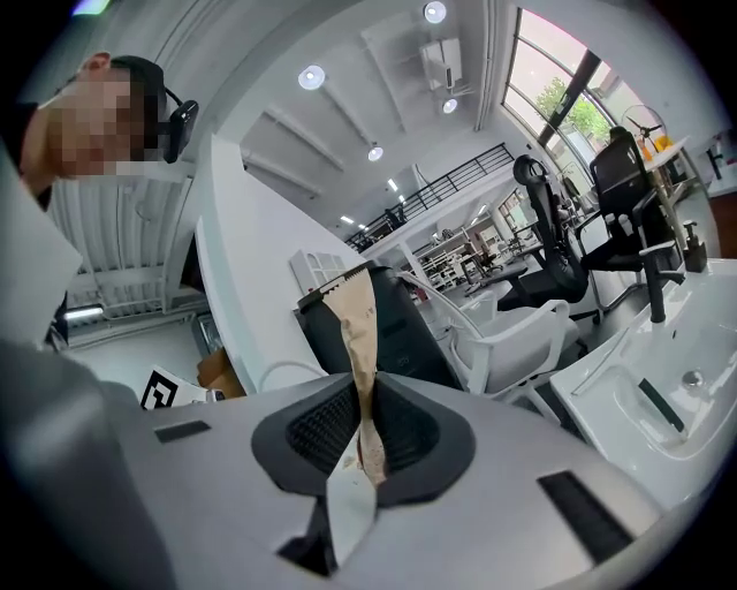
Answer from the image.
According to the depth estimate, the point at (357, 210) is 571cm from the camera.
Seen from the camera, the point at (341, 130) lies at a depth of 362cm.
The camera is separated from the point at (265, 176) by 393cm.
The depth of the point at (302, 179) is 457cm.
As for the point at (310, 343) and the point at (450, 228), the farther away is the point at (450, 228).
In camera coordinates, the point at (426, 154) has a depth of 460cm.
